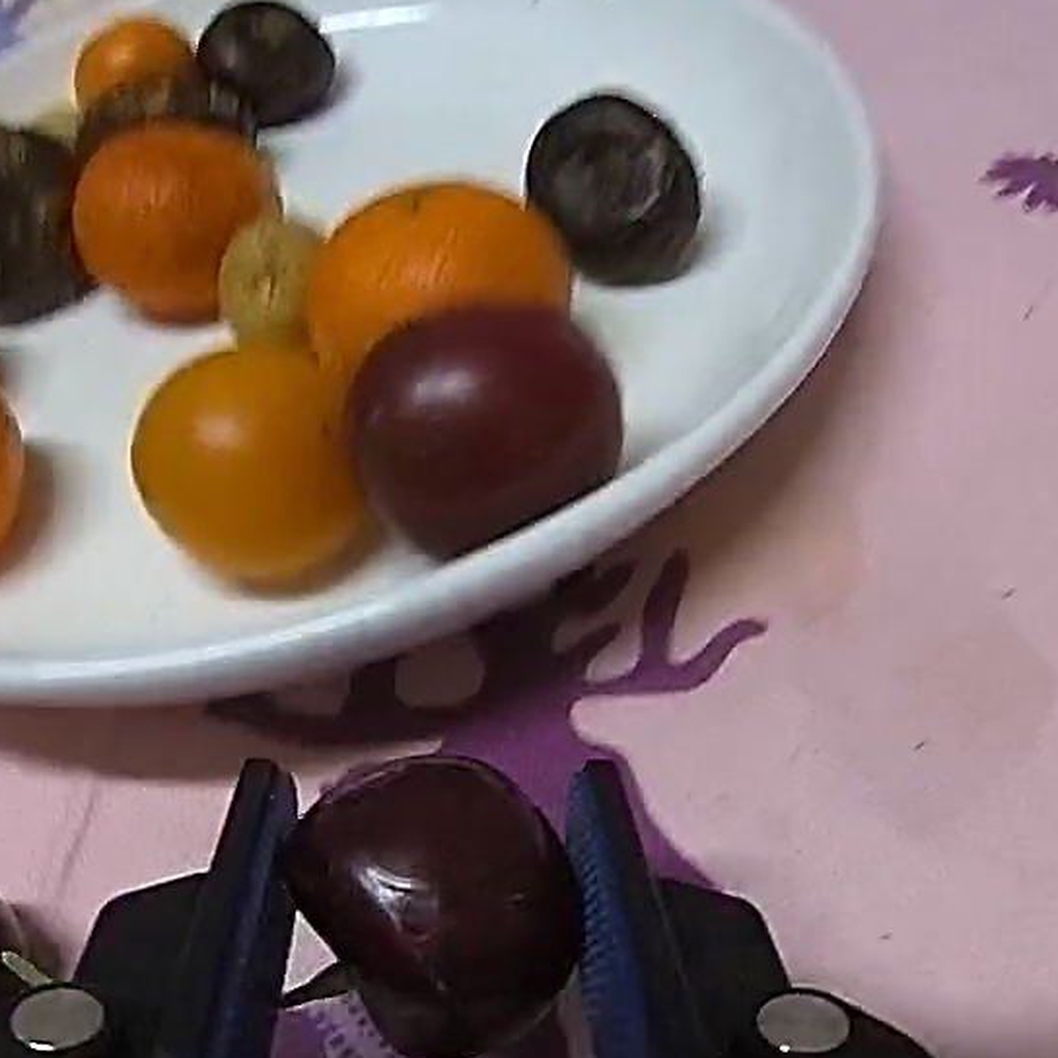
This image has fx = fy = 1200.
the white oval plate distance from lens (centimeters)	30.3
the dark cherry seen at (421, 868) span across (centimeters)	2.4
